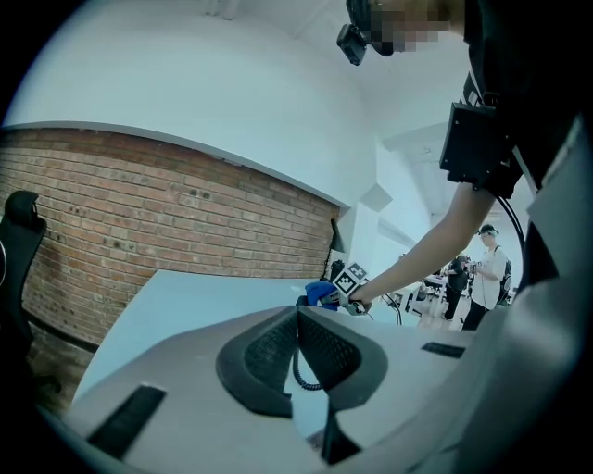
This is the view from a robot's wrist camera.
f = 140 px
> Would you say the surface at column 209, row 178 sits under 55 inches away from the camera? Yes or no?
Yes
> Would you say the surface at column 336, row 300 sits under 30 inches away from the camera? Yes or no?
Yes
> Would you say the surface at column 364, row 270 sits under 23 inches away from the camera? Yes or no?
Yes
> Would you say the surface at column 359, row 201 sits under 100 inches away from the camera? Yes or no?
Yes
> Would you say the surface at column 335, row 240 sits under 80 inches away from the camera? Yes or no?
Yes
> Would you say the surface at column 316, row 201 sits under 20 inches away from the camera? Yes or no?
No
